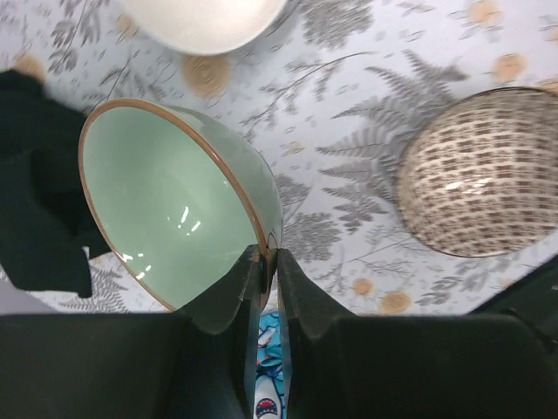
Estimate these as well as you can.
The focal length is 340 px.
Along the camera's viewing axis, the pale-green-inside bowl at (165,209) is 18.7cm out.
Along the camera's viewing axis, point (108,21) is 26.5cm out.
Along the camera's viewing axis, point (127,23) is 26.3cm out.
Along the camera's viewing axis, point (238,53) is 26.1cm out.
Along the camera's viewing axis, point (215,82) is 27.4cm out.
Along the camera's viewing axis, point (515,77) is 23.8cm out.
